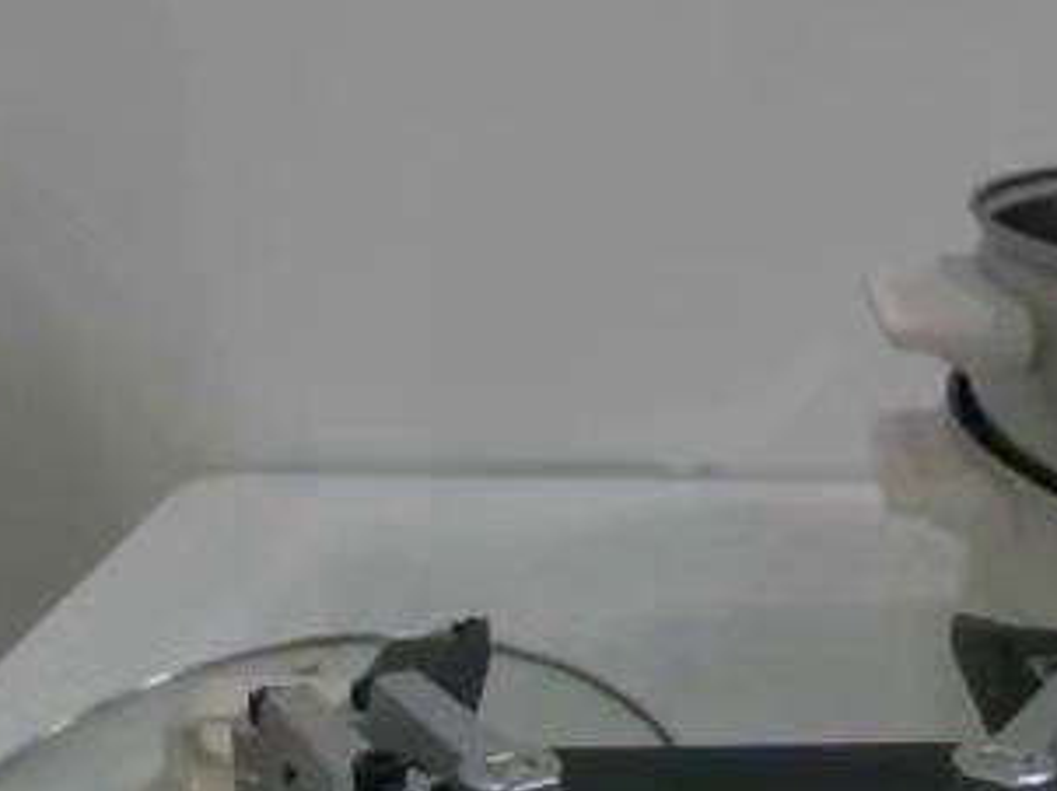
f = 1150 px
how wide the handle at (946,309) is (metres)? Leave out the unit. 0.040
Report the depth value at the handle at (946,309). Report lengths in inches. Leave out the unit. 14.2
